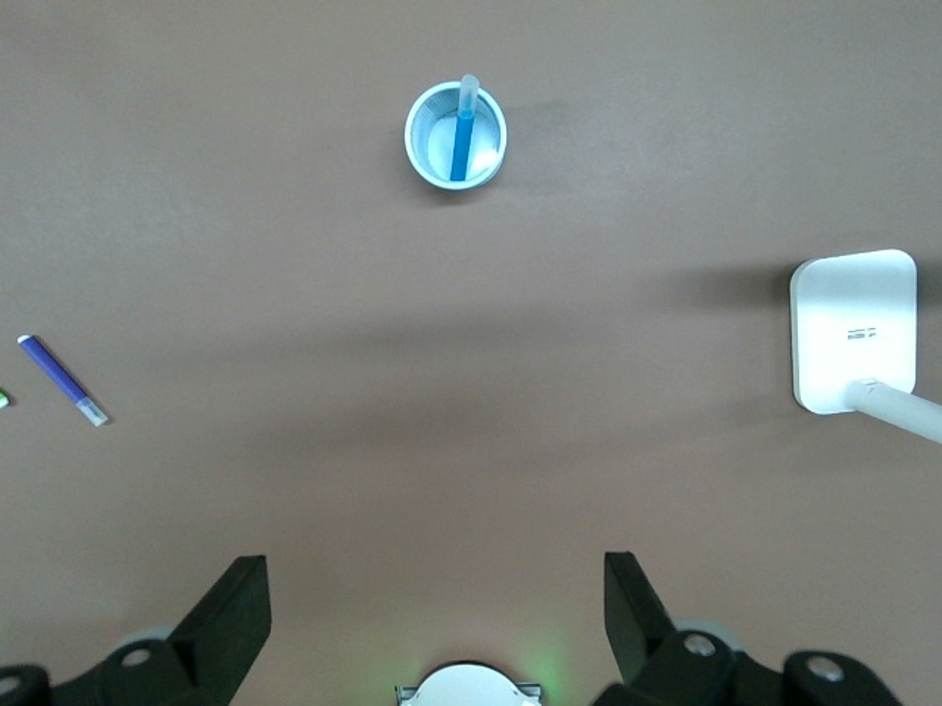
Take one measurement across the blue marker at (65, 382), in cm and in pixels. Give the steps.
Actual span ≈ 13.5 cm
Endpoints: (22, 335), (104, 423)
Span in the image = sqrt((104 - 22)^2 + (423 - 335)^2) = 120 px
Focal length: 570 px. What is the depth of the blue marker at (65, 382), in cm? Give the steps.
Depth = focal length * actual span / span in the image = 570 * 13.5 / 120 = 64.1 cm
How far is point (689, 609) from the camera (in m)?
0.693
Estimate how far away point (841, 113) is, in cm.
56.4
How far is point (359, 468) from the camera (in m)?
0.677
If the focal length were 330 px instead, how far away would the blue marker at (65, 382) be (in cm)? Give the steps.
Depth = focal length * actual span / span in the image = 330 * 13.5 / 120 = 37.1 cm
